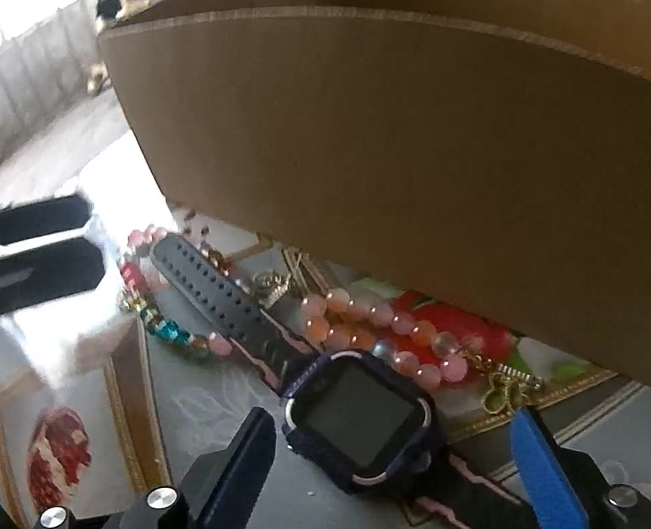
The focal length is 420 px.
### Answer this for the image: point (93, 184) closer to the camera than point (380, 439)? Return a boolean.
False

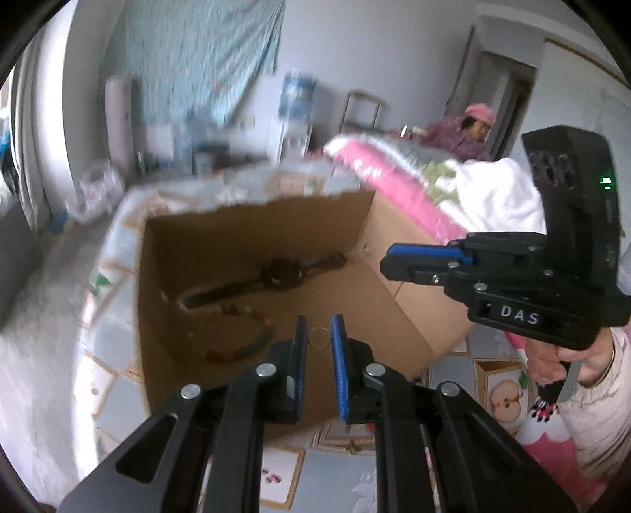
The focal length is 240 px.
### Answer this for the image: point (486, 118) closer to the camera than point (365, 233)? Return a boolean.
False

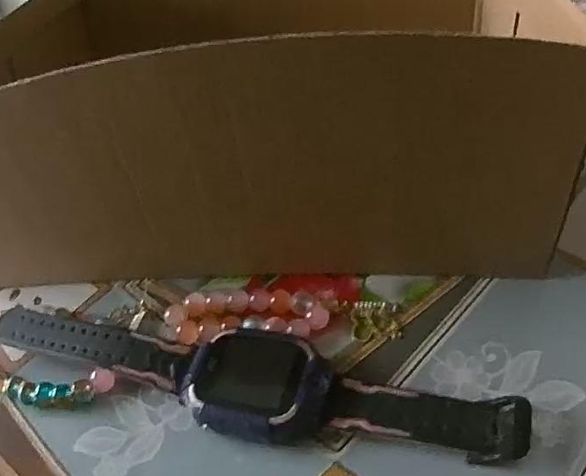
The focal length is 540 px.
### Answer this for the image: point (274, 426) closer to the camera than point (343, 323)? Return a boolean.
True

